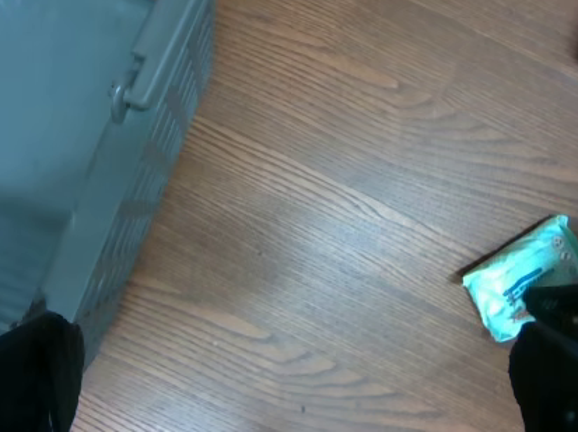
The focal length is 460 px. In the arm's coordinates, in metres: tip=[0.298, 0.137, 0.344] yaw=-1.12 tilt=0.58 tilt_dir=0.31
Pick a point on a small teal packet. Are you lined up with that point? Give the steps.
Small teal packet: pixel (545, 259)
Spot straight below the gripper: (259, 258)
Error right in the picture ≈ 0.278 m
Error up in the picture ≈ 0.002 m
Picture right, in the arm's axes = (cos(yaw), sin(yaw)) = (cos(-1.12), sin(-1.12)) = (0.436, -0.900)
Picture up, in the arm's axes = (-sin(yaw), cos(yaw)) = (0.900, 0.436)
Move = error right × picture right + error up × picture up = 0.278 × (0.436, -0.900) + 0.002 × (0.900, 0.436) = (0.123, -0.249) m
Target = tip + move = (0.298, 0.137) + (0.123, -0.249) = (0.421, -0.112) m
Length of the move = √(0.123² + (-0.249)²) = 0.278 m
Lined up (within 0.02 m)? 0.278 ≥ 0.02, so no
